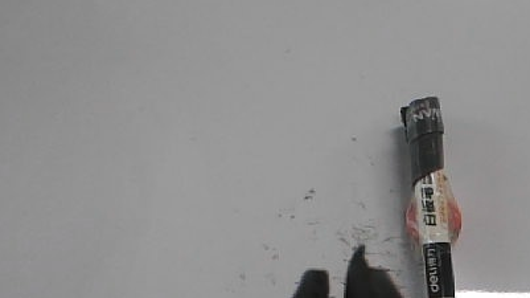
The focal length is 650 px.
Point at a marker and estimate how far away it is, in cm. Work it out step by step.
Position in the image: (434, 217)
Edges: (407, 227), (460, 224)
Size in the image = sqrt((460 - 407)**2 + (227 - 224)**2) = 53 px
Actual size ~ 2.8 cm
Depth = focal length * actual size / size in the image = 650 * 2.8 / 53 = 34.3 cm
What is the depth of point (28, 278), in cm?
36.7
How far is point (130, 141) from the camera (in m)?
0.39
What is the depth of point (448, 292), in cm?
32.7
